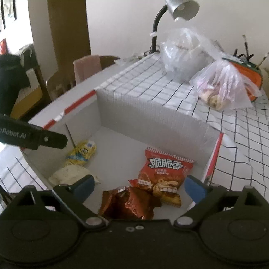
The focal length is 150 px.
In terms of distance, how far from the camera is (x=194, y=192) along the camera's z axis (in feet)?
0.338

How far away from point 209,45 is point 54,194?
49.4 cm

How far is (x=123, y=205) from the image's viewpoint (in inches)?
8.20

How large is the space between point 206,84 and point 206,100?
0.054m

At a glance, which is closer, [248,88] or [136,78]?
[248,88]

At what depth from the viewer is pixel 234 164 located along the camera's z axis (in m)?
0.294

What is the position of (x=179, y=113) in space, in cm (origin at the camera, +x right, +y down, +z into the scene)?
(7.7, -3.6, 25.5)

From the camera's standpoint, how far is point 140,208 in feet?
0.649

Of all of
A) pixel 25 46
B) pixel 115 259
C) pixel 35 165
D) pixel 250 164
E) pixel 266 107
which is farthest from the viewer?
pixel 25 46

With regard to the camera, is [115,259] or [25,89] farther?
[25,89]

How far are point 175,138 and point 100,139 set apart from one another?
18.0cm

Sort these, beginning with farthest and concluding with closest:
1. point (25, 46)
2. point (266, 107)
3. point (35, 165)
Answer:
point (25, 46)
point (266, 107)
point (35, 165)

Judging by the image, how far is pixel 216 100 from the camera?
1.395 feet

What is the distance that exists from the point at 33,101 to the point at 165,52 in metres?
1.746

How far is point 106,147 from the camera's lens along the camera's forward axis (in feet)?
1.138

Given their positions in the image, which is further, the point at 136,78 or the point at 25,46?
the point at 25,46

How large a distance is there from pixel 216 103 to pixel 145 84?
0.907 ft

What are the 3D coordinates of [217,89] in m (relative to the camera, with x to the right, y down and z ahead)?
(0.253, -0.141, 0.410)

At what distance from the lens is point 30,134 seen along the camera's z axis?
0.113 metres

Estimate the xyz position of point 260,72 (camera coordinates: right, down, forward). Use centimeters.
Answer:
(43.9, -22.8, 37.7)

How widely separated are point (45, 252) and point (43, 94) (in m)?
2.154

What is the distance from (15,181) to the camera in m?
0.280

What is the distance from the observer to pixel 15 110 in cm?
138.3
